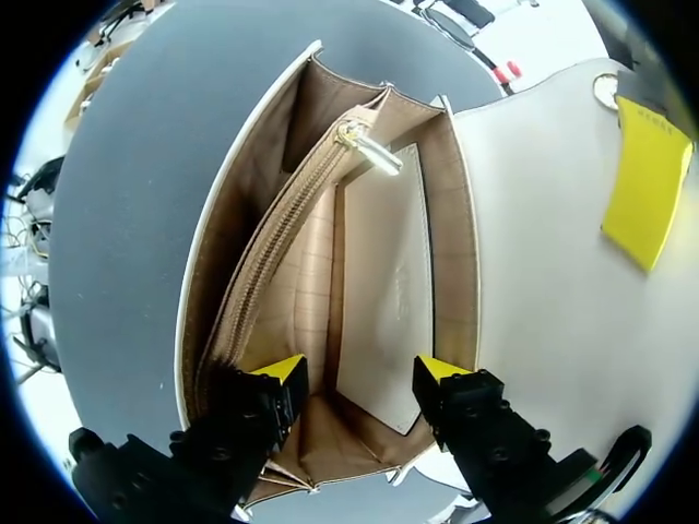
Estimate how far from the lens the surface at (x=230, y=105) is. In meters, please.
around 0.135 meters
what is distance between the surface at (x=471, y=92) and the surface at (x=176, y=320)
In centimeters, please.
around 52.8 centimeters
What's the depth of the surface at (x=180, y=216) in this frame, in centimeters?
around 12.8 centimeters
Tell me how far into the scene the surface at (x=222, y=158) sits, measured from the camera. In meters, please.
around 0.140 meters
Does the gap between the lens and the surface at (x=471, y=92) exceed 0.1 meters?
yes
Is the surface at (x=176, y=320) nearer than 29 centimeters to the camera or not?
yes
